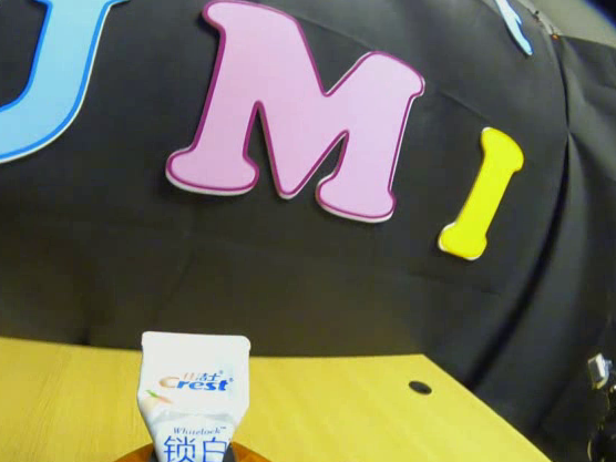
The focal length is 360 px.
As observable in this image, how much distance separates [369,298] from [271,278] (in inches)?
7.64

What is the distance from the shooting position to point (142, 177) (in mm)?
381

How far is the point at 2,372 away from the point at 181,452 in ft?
1.326

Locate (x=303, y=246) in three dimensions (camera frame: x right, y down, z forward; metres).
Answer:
(-0.007, 0.025, 0.508)

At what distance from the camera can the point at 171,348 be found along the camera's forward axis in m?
0.131

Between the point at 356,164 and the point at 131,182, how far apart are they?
0.301m

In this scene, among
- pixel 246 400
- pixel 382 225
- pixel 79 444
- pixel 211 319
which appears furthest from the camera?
pixel 382 225

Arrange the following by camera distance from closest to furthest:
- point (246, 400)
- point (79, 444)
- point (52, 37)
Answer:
point (246, 400) < point (79, 444) < point (52, 37)

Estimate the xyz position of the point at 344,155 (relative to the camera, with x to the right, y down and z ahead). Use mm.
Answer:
(54, -118, 487)

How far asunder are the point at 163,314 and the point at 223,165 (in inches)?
9.80

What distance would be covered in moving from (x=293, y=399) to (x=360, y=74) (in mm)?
535

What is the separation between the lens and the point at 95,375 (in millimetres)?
372

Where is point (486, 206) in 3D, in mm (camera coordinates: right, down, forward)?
(368, -71, 658)

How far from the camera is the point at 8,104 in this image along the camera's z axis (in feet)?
0.893

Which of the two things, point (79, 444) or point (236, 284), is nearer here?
point (79, 444)

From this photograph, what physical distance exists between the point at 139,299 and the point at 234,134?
280 millimetres

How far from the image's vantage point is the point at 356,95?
18.39 inches

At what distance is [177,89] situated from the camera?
0.368m

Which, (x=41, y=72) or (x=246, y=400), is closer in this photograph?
(x=246, y=400)

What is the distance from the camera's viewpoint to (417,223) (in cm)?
58.7

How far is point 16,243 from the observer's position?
1.075ft

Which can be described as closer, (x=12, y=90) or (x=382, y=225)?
(x=12, y=90)

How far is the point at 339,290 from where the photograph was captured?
565mm
